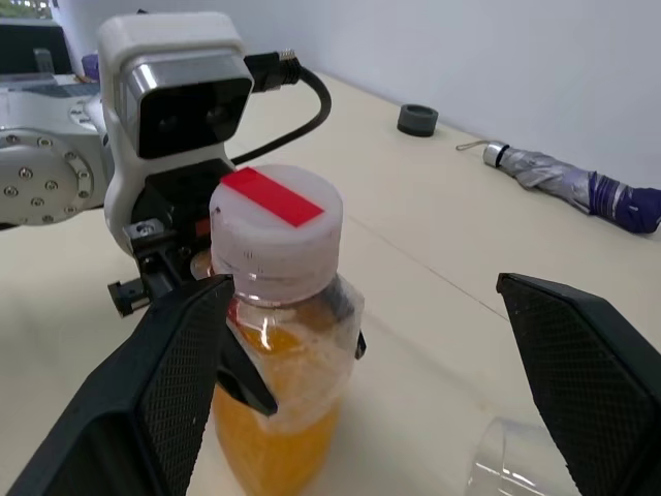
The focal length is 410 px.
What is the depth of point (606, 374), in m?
0.065
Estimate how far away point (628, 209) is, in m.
0.486
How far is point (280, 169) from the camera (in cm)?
14.5
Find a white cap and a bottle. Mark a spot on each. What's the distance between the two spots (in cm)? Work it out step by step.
White cap: at (281, 262), depth ~ 12.3 cm
Bottle: at (294, 312), depth ~ 13.6 cm
Offset in the image plane ~ 1.7 cm
Depth offset = 13.6 - 12.3 = 1.3 cm
Straight-line distance = sqrt(offset in the image plane**2 + depth offset**2) = sqrt(1.7**2 + 1.3**2) = 2.1 cm
